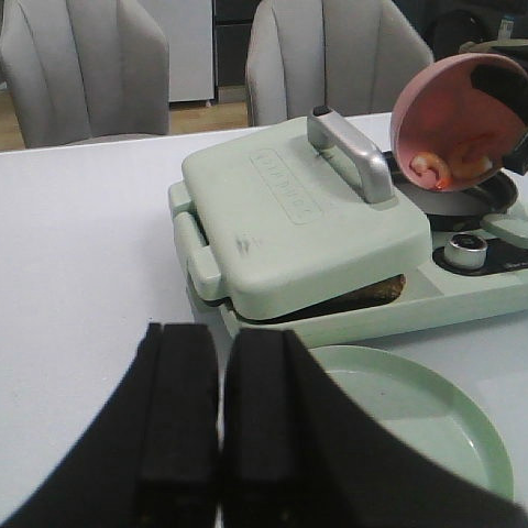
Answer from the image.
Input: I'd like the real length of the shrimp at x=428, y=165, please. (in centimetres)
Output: 4.2
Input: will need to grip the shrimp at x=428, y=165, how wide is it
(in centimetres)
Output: 2.6
